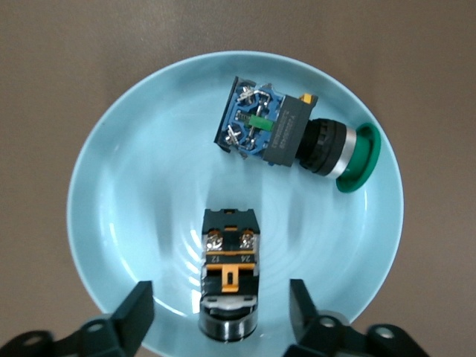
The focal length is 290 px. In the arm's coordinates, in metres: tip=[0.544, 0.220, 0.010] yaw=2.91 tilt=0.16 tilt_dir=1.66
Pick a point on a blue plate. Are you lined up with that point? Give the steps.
Blue plate: at (151, 169)
Going straight down, the gripper lands at: (222, 290)
Gap right in the picture ≈ -0.038 m
Gap up in the picture ≈ 0.068 m
Picture right, in the arm's axes = (cos(yaw), sin(yaw)) = (cos(2.91), sin(2.91)) = (-0.973, 0.230)
Picture up, in the arm's axes = (-sin(yaw), cos(yaw)) = (-0.230, -0.973)
Move = gap right * picture right + gap up * picture up = -0.038 * (-0.973, 0.230) + 0.068 * (-0.230, -0.973) = (0.021, -0.075) m
New position = tip + move = (0.544, 0.220) + (0.021, -0.075) = (0.565, 0.145) m
Length of the move = sqrt(0.021^2 + (-0.075)^2) = 0.078 m
Lined up (within 0.02 m)? 0.078 >= 0.02, so no
